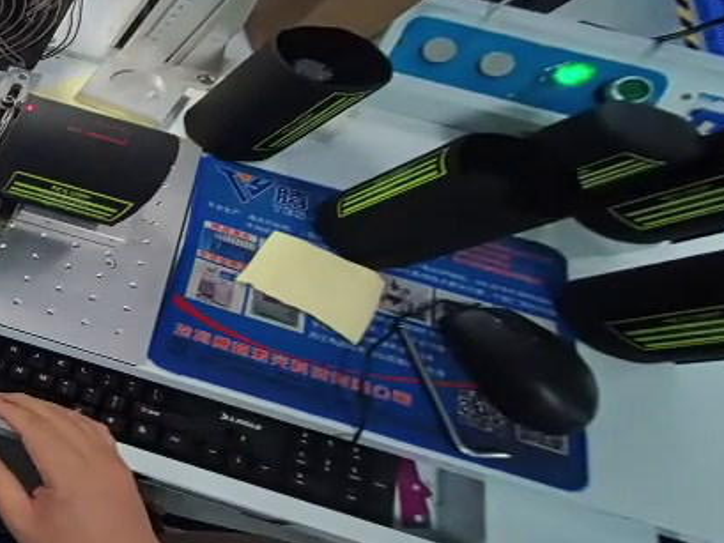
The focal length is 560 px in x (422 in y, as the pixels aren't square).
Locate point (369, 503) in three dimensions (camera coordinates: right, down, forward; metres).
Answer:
(0.017, 0.230, 0.570)

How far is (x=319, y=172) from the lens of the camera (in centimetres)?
63.4

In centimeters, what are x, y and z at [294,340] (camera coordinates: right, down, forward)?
(-2.5, 6.8, 52.2)

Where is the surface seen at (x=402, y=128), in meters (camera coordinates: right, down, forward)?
(0.045, -0.174, 0.717)

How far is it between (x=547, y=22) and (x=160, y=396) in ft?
1.908

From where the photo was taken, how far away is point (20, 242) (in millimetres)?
409

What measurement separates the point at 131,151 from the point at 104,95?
0.196 meters

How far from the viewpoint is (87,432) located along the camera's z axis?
1.172ft

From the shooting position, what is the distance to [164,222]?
49.6 cm

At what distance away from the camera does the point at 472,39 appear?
2.414ft

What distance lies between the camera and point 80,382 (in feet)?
1.459

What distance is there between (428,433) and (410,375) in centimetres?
5.3

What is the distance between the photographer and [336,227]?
0.592 meters

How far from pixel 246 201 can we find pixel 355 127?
0.587ft

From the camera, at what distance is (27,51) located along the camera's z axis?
46.5 centimetres

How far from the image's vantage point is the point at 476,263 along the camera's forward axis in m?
0.688
